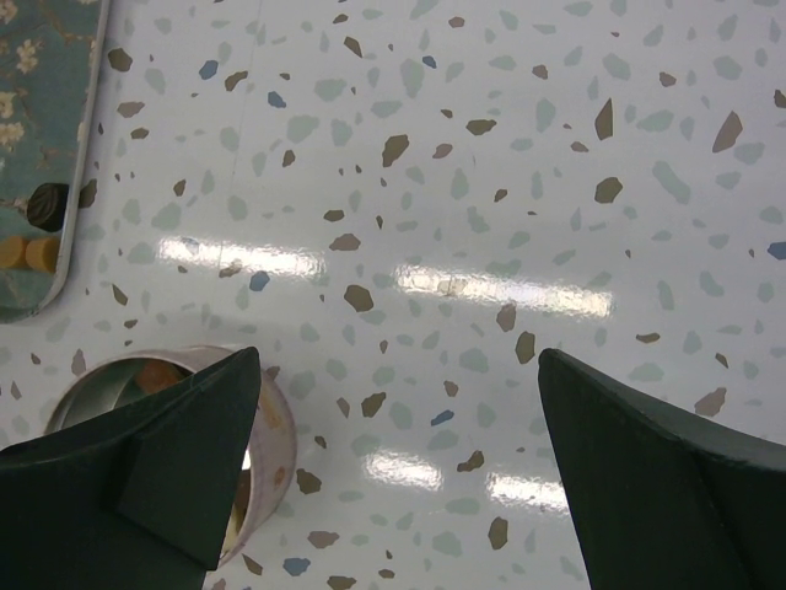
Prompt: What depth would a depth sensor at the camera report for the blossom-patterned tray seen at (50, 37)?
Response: 352 millimetres

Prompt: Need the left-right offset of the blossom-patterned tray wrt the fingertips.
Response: 258 millimetres left

